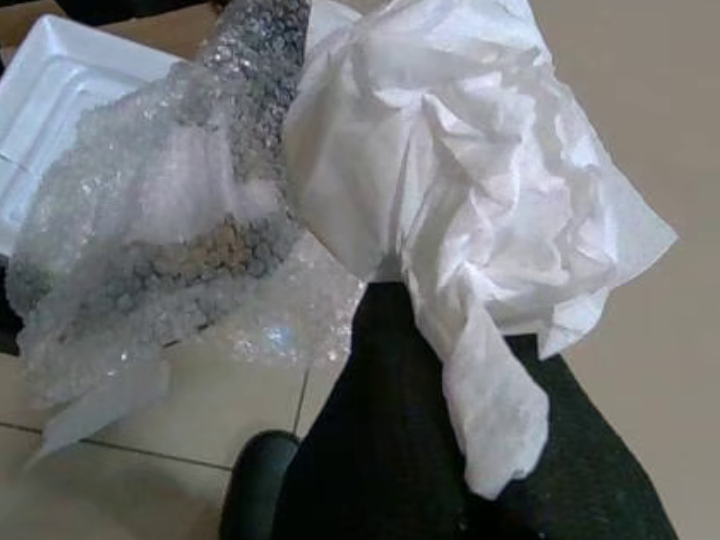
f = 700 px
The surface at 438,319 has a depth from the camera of 0.075 metres.
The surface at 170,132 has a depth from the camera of 0.328 metres.
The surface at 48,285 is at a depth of 0.314 metres.
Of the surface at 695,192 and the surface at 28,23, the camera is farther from the surface at 695,192.
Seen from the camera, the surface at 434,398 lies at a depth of 0.065 metres.
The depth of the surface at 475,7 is 0.096 metres.
